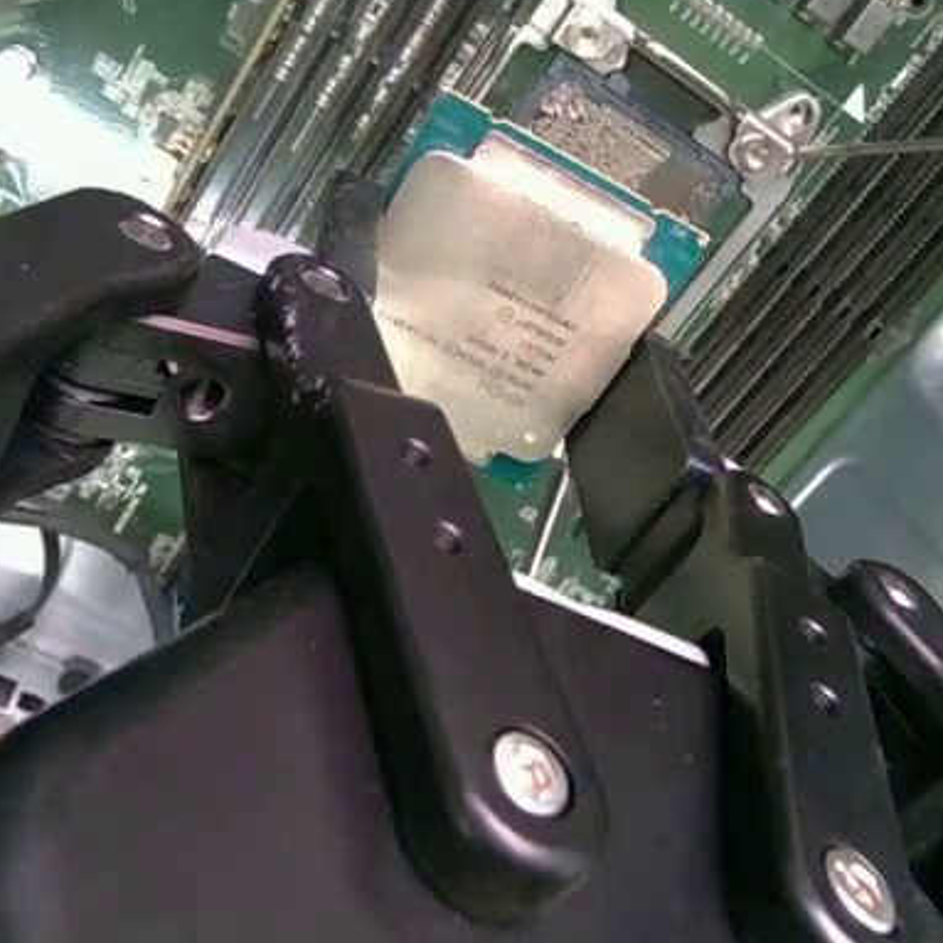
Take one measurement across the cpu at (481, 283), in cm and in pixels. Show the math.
Actual span ≈ 4.2 cm
Edges: (380, 224), (622, 366)
Span in the image = √((622 − 380)² + (366 − 224)²) = 281 px
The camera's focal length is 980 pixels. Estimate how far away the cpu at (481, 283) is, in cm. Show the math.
Distance = focal length × actual span ÷ span in the image = 980 × 4.2 ÷ 281 = 14.6 cm
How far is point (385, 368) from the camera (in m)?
0.101
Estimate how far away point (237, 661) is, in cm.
6.7
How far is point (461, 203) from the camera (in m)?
0.134
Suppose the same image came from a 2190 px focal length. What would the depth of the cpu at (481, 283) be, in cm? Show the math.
Distance = focal length × actual span ÷ span in the image = 2190 × 4.2 ÷ 281 = 32.7 cm
